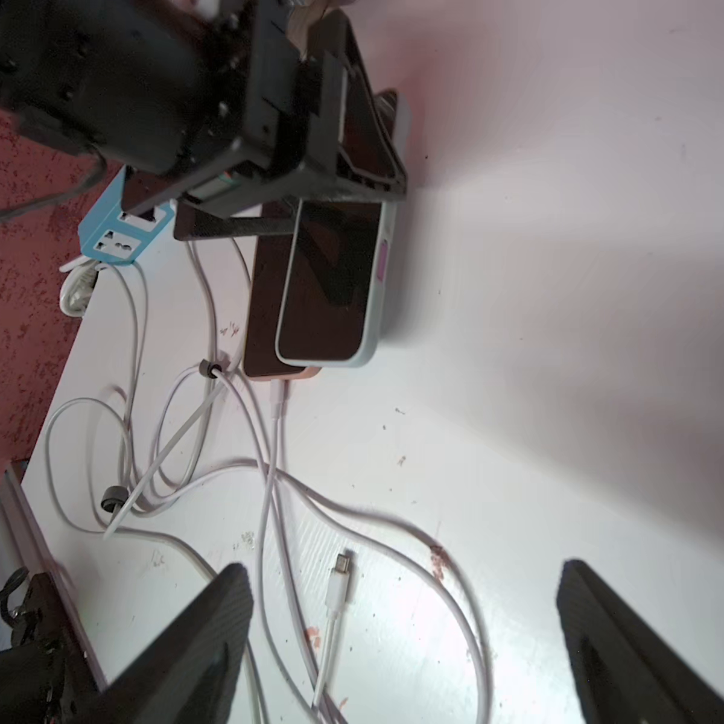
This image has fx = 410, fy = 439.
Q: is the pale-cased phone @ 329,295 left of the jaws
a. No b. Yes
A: b.
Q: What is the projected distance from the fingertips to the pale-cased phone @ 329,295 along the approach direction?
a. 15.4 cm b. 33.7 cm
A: a.
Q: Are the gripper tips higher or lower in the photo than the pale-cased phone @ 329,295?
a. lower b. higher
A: a.
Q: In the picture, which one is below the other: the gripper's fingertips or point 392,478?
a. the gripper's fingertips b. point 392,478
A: a.
